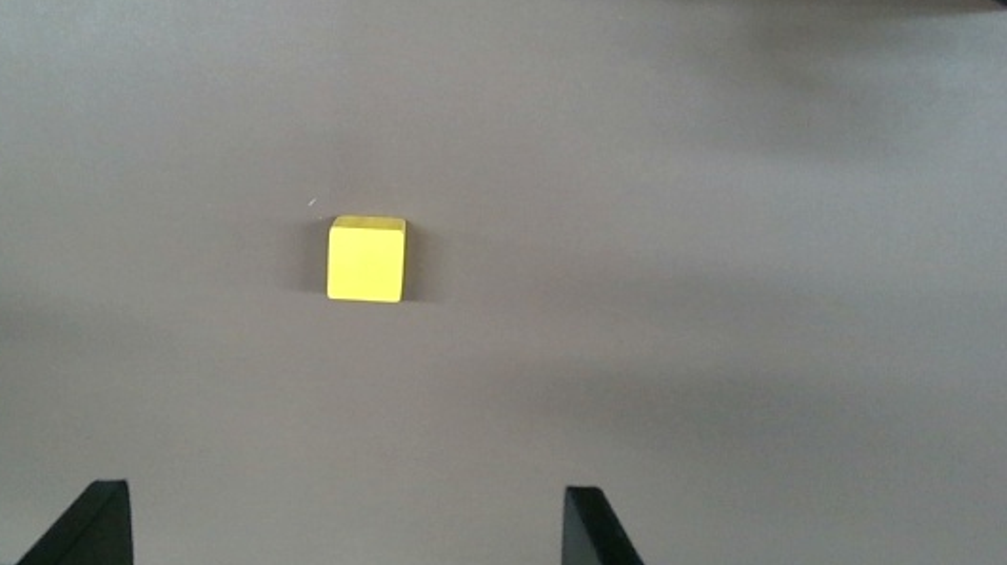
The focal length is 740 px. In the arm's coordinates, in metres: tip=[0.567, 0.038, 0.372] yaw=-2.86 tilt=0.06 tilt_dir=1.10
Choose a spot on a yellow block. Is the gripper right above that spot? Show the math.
Yellow block: pixel (366, 253)
Going straight down, the gripper lands at: (402, 248)
Gap right in the image ≈ -0.024 m
Gap up in the image ≈ -0.003 m
Image right, in the arm's axes = (cos(yaw), sin(yaw)) = (cos(-2.86), sin(-2.86)) = (-0.961, -0.278)
Image up, in the arm's axes = (-sin(yaw), cos(yaw)) = (0.278, -0.961)
Move = gap right × image right + gap up × image up = -0.024 × (-0.961, -0.278) + (-0.003) × (0.278, -0.961) = (0.022, 0.010) m
Target = tip + move = (0.567, 0.038) + (0.022, 0.010) = (0.589, 0.048) m
Length of the move = √(0.022² + 0.010²) = 0.024 m
Lined up (within 0.02 m)? 0.024 ≥ 0.02, so no
